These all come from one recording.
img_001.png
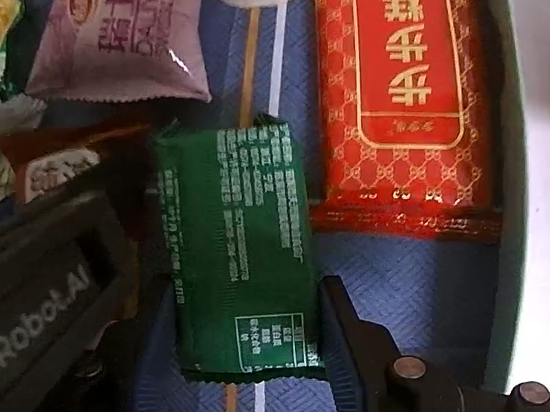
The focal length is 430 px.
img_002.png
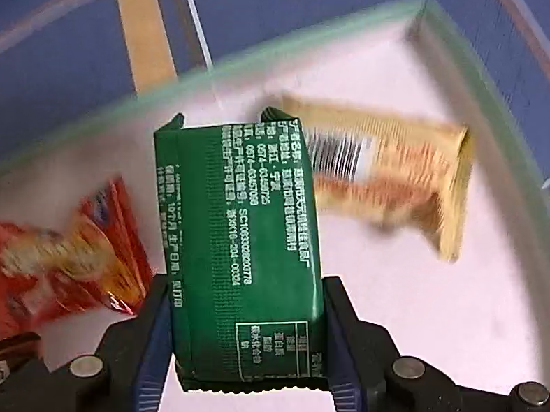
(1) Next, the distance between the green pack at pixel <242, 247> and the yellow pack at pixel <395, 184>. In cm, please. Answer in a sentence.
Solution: The straight-line distance between the green pack at pixel <242, 247> and the yellow pack at pixel <395, 184> is 8.5 cm.
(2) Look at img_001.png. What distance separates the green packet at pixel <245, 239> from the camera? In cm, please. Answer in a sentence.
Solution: Relative to the camera, the green packet at pixel <245, 239> sits at a depth of 10.8 cm.
